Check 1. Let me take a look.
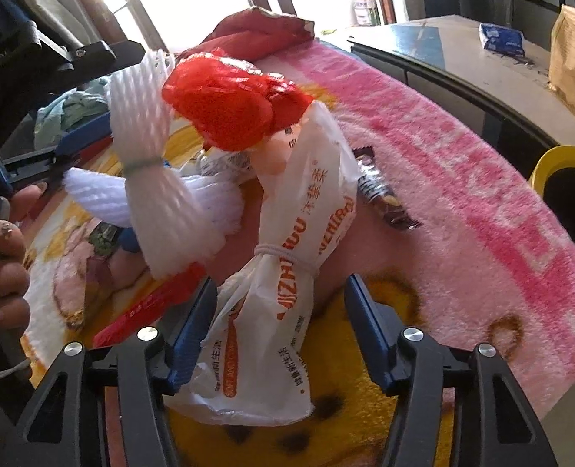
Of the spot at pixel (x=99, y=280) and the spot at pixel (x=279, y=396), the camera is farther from the spot at pixel (x=99, y=280).
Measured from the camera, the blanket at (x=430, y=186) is 16.0 centimetres away.
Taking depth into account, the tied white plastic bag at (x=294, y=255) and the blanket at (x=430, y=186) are 10.8 centimetres apart.
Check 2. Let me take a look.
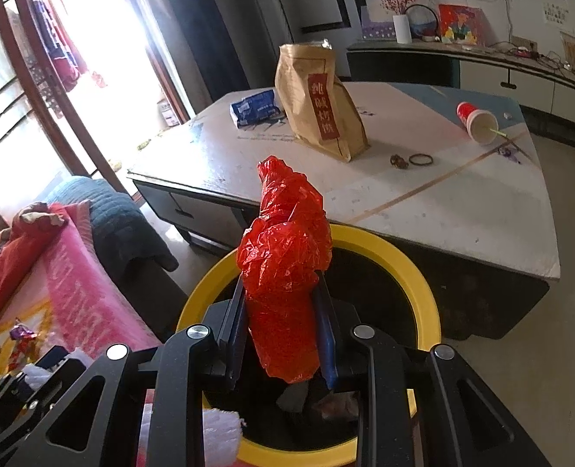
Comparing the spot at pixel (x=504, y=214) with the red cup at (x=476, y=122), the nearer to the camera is the spot at pixel (x=504, y=214).
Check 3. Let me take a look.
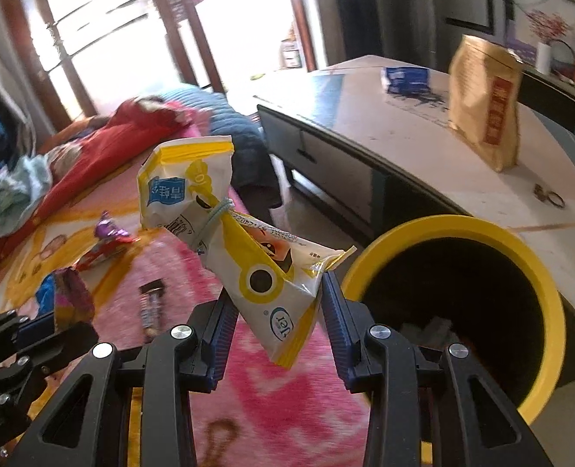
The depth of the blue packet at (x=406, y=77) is 68.5 centimetres.
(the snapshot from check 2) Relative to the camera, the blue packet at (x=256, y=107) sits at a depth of 81.1 centimetres.
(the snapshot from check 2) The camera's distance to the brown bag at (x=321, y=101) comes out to 46.0 centimetres.
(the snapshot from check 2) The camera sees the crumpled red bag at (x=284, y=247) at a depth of 10.2 centimetres.
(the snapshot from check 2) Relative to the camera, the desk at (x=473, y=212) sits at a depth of 36.3 centimetres.
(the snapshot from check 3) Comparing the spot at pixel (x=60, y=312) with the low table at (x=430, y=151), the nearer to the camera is the spot at pixel (x=60, y=312).
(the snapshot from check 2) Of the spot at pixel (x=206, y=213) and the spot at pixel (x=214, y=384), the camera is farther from the spot at pixel (x=206, y=213).
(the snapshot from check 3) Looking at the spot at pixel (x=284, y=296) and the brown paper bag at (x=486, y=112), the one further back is the brown paper bag at (x=486, y=112).
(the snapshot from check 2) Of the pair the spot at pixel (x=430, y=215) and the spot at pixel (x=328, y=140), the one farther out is the spot at pixel (x=328, y=140).
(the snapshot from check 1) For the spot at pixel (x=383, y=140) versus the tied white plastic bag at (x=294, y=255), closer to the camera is the tied white plastic bag at (x=294, y=255).
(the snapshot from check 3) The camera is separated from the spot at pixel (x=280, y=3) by 183.3 centimetres.
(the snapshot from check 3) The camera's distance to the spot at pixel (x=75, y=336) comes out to 10.0 centimetres.
